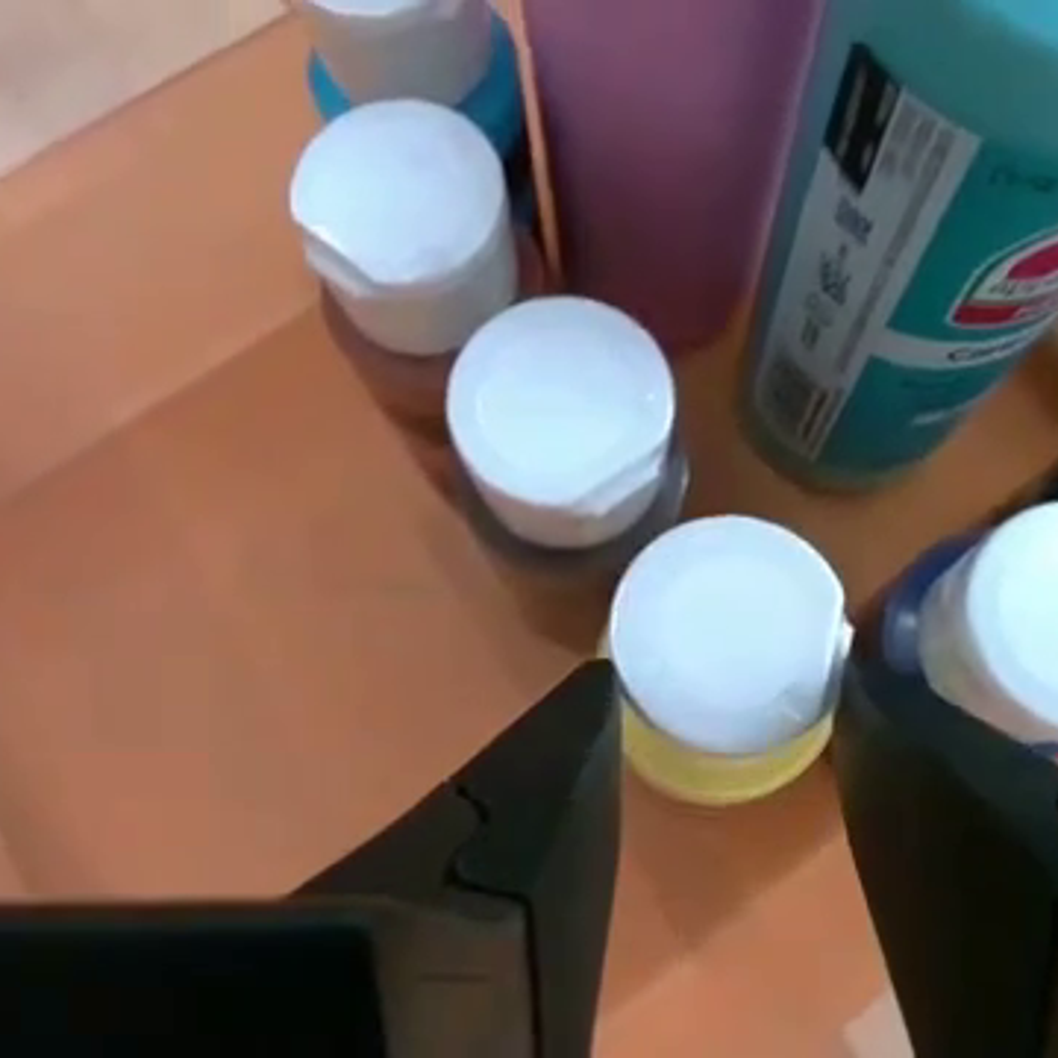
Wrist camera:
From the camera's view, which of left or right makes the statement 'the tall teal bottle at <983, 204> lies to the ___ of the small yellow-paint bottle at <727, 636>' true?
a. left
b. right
b.
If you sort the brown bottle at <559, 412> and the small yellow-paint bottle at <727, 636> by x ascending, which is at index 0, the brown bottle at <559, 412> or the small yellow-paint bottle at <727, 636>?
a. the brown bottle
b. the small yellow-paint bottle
a.
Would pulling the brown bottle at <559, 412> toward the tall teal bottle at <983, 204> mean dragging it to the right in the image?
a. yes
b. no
a.
